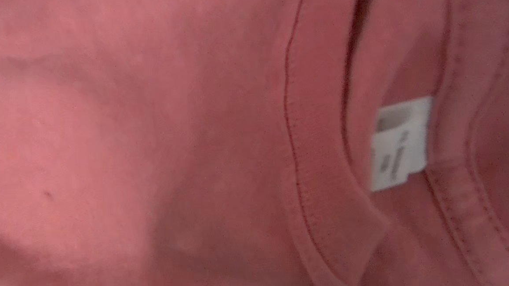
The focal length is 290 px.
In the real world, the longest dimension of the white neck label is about 25 millimetres.
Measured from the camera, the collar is 95 millimetres away.
